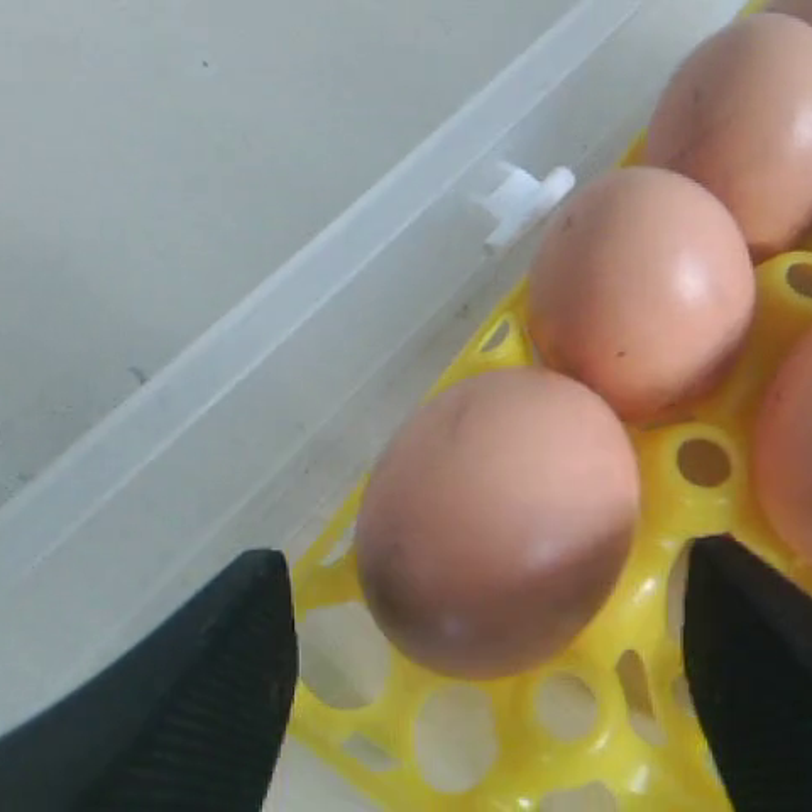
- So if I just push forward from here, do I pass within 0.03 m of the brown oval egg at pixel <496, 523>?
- Yep
